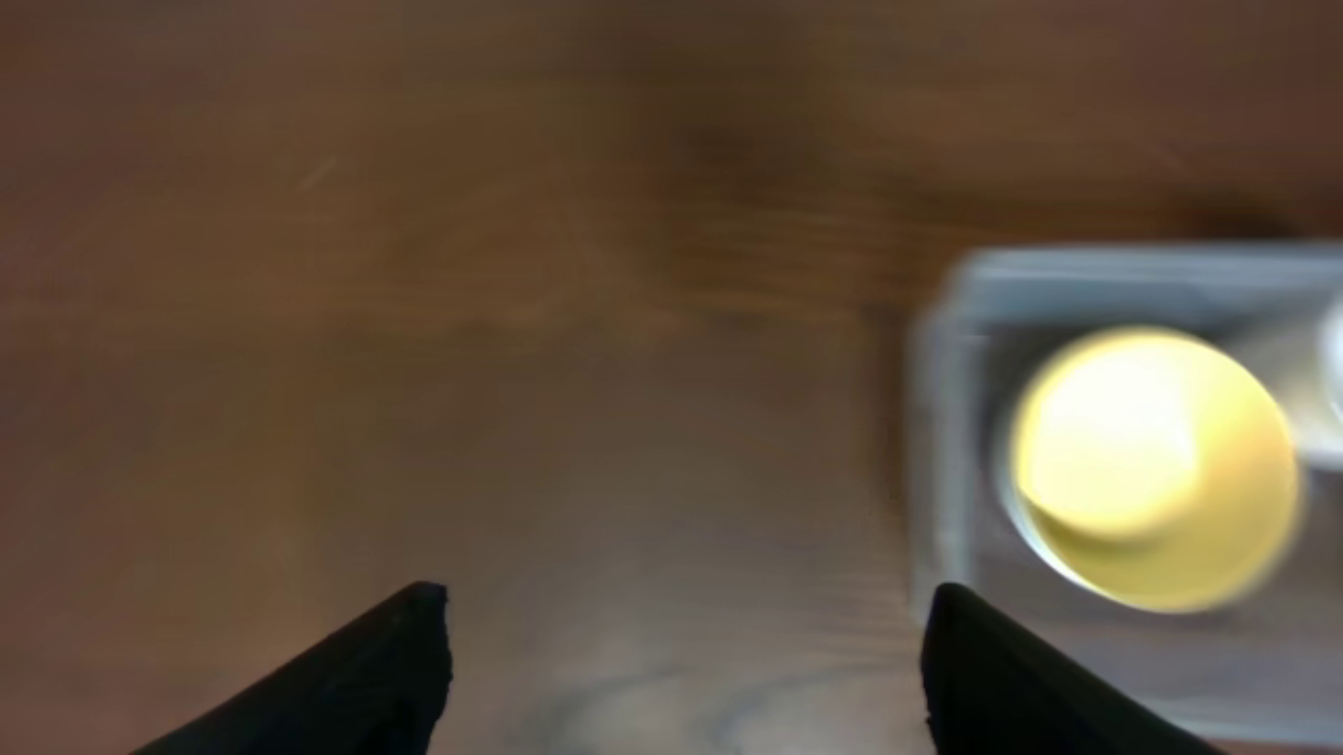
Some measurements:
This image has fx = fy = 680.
**how wide the yellow bowl @ (1148, 464) is?**
~12.5 centimetres.

